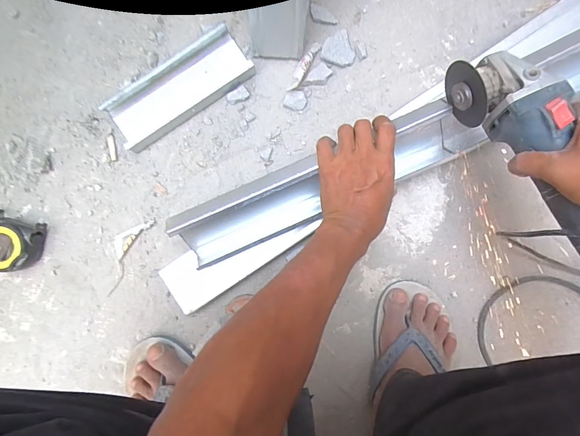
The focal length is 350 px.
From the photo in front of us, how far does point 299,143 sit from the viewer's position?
20.82 inches

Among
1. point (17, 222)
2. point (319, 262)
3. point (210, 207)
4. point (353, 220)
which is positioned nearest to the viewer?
point (319, 262)

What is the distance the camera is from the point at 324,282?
0.32m

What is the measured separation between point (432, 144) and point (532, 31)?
218 millimetres

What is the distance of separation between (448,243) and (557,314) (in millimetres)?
185

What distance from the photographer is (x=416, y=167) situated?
48.7 centimetres

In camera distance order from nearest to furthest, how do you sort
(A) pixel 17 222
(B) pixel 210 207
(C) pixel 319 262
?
(C) pixel 319 262 → (B) pixel 210 207 → (A) pixel 17 222

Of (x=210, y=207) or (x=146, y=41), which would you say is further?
(x=146, y=41)

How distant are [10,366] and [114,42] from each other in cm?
50.5

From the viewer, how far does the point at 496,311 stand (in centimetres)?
50.0

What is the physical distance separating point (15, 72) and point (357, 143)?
52.8 cm

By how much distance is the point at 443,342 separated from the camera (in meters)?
0.49

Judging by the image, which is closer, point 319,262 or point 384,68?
point 319,262

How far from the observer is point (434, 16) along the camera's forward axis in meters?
0.54

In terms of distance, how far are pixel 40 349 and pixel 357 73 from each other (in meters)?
0.62

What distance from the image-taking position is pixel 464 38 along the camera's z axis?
53.6 cm

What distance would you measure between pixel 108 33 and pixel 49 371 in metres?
0.51

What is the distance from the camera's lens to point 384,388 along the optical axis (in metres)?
0.46

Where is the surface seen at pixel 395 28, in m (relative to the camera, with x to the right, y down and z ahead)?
(0.161, -0.289, 0.535)

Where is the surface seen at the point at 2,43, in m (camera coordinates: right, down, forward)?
(-0.436, -0.264, 0.531)

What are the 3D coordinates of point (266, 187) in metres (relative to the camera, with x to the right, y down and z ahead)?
(-0.029, -0.037, 0.425)

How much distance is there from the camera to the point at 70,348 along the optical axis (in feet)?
1.71

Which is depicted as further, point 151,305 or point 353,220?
point 151,305
